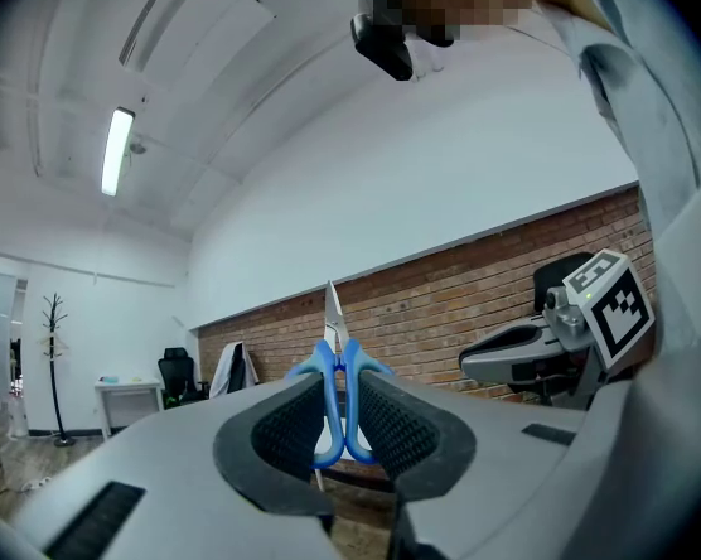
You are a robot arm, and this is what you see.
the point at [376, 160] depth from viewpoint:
1.17 metres.
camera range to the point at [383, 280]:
1.18 metres.
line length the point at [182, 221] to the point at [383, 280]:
3.62 metres.
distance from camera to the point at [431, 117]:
1.02 metres.
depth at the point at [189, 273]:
2.73 metres.
